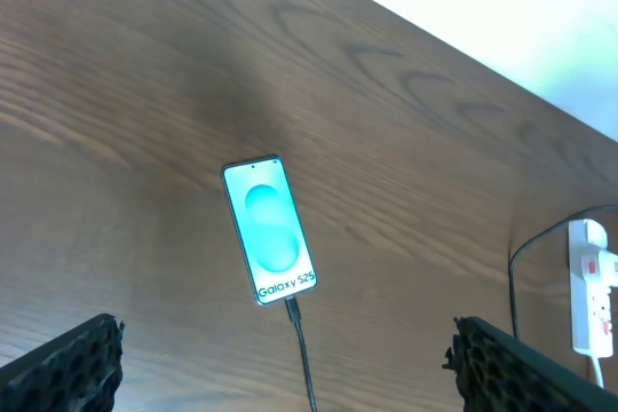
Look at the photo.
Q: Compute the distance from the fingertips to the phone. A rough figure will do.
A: 12 inches
